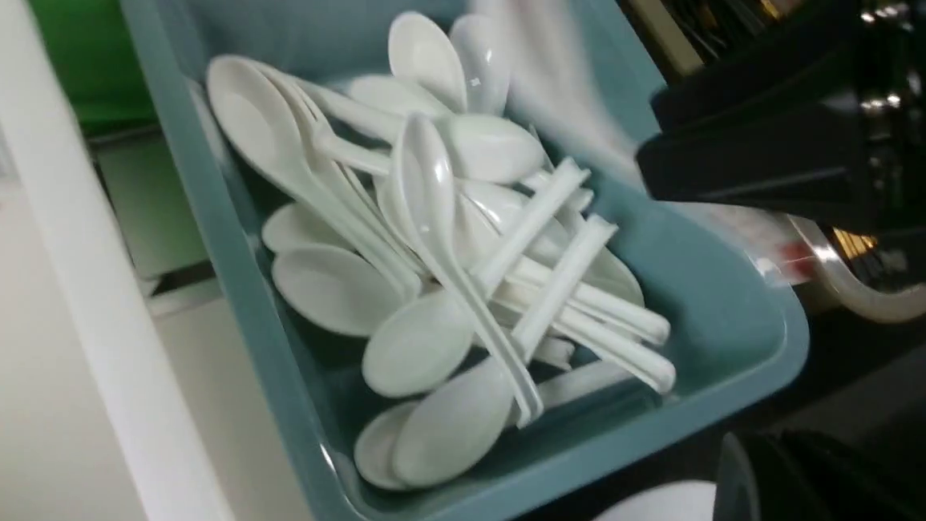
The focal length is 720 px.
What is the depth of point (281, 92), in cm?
35.9
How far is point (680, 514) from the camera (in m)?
0.349
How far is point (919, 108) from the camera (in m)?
0.188
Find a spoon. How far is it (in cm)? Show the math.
Pixel: (421, 53)
Opposite edges: (389, 33), (465, 79)
Size in pixels = √((465 - 389)² + (79 - 33)²) = 89 px
Real size ≈ 4.7 cm
Depth = focal length × real size / size in pixels = 720 × 4.7 / 89 = 38.0 cm
